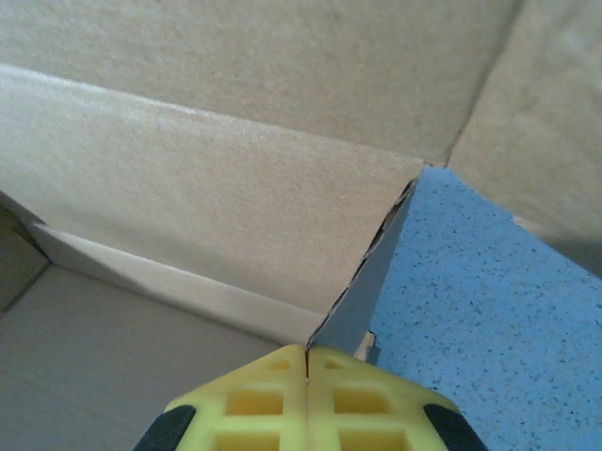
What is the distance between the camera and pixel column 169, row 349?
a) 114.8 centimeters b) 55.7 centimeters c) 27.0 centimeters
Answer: c
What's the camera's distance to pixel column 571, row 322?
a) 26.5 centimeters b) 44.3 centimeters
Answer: a
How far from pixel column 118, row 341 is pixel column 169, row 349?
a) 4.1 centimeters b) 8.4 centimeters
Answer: a
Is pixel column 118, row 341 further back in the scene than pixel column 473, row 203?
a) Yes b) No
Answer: b
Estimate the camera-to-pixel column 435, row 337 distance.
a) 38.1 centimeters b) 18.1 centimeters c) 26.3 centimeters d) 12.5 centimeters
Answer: c
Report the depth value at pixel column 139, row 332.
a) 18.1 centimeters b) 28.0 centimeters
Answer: b
